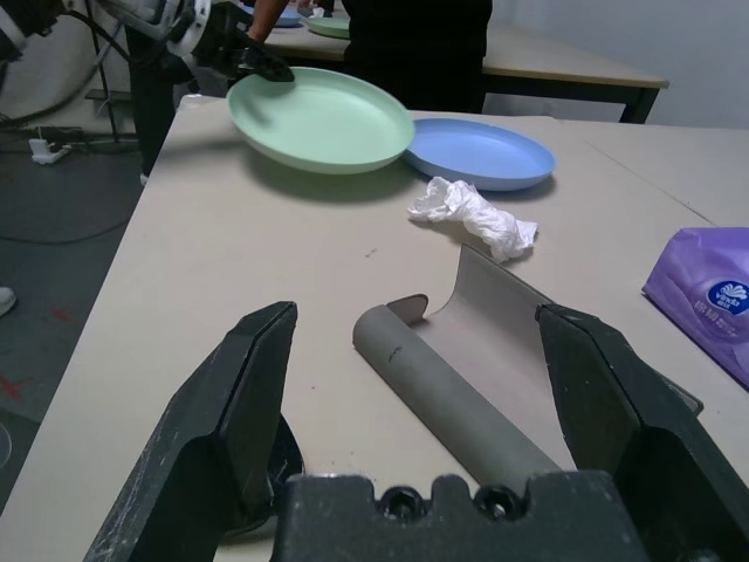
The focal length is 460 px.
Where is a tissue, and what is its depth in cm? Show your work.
Pixel: (448, 201)
Endpoints: (426, 194), (531, 246)
Span in pixels = √((531 − 426)² + (246 − 194)²) = 117 px
True span ≈ 9.9 cm
Distance = focal length × true span / span in pixels = 460 × 9.9 / 117 = 38.9 cm
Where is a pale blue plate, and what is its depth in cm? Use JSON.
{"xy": [495, 158], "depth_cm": 56.5}
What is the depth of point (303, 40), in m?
1.032
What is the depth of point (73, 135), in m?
2.236
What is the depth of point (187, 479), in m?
0.074
